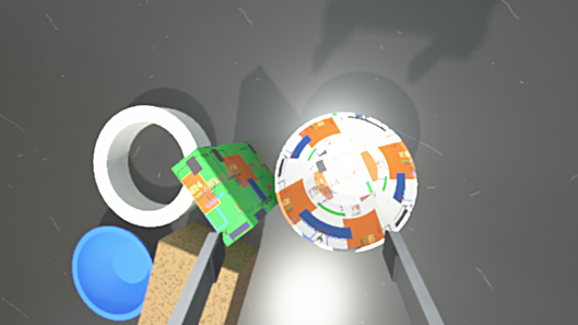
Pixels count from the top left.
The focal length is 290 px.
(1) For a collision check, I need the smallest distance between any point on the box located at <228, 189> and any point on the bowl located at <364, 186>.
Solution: 6 mm
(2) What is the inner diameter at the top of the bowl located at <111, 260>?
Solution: 73 mm
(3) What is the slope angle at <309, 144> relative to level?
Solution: 64 degrees
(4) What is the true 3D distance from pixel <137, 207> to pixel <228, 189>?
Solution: 132 mm
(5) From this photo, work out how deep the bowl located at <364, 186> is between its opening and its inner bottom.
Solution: 40 mm
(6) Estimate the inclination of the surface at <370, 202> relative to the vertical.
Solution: 30 degrees
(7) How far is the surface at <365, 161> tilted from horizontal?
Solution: 0 degrees
